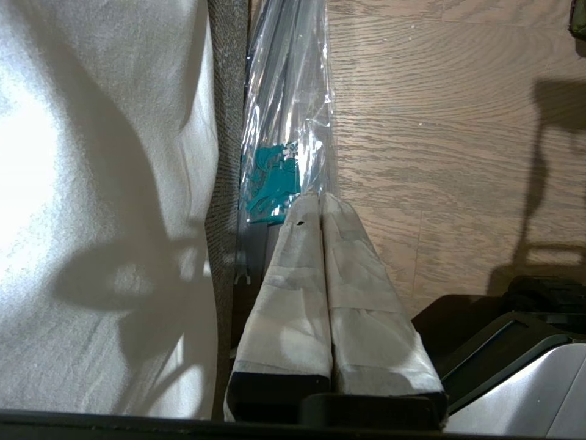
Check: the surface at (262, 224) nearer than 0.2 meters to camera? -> No
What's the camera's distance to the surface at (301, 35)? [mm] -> About 513 millimeters
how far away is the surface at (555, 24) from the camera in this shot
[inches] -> About 21.8 inches
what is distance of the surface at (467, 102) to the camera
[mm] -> About 566 millimeters
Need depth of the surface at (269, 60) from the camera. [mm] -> About 509 millimeters
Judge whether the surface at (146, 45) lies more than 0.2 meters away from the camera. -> No
